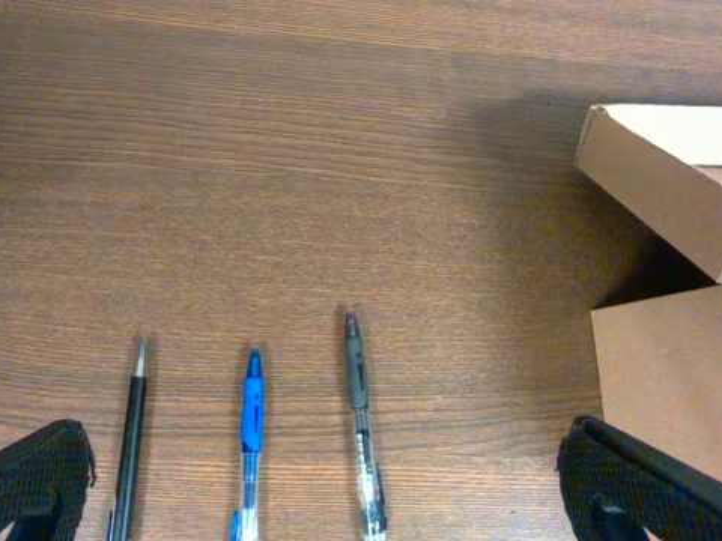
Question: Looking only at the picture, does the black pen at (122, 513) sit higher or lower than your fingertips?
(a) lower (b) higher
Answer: a

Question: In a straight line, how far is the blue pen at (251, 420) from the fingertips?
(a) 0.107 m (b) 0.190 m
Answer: b

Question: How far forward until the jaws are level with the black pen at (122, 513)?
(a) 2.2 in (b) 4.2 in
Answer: b

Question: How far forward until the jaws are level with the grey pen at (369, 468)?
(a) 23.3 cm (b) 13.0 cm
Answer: b

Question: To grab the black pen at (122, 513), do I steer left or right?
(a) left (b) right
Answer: a

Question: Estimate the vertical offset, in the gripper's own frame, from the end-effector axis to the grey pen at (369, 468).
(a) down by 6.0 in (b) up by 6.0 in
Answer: a

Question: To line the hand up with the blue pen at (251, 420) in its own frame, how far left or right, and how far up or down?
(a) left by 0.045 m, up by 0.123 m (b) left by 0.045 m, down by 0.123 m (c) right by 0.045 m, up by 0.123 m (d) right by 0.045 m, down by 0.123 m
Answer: b

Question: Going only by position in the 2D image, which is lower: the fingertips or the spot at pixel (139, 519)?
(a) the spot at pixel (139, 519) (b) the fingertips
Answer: a

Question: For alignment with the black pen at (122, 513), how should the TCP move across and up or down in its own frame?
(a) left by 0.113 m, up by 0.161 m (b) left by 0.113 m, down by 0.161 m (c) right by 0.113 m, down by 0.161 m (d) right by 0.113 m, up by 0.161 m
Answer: b

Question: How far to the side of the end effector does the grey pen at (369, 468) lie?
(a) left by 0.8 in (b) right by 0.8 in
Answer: b

